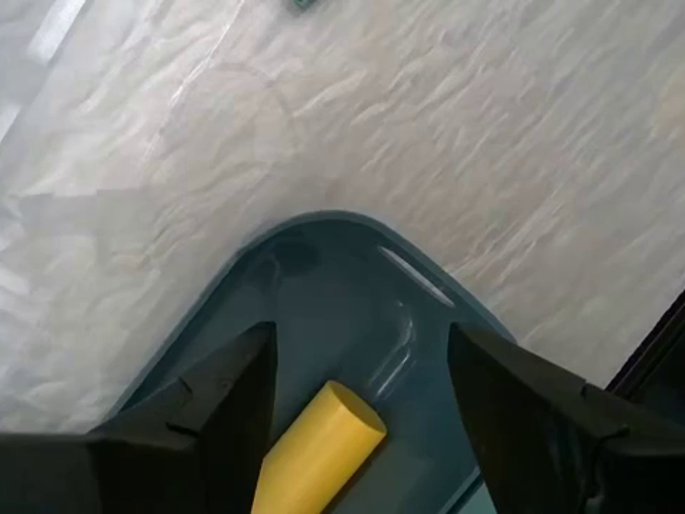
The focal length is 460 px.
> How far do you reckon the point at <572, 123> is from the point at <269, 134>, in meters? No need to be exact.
approx. 0.13m
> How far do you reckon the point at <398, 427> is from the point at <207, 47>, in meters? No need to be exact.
approx. 0.16m
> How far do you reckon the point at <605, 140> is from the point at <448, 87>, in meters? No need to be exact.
approx. 0.08m
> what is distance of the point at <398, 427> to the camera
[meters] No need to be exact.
approx. 0.19m
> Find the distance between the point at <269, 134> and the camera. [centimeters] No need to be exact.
approx. 17cm
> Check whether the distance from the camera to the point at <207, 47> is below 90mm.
no
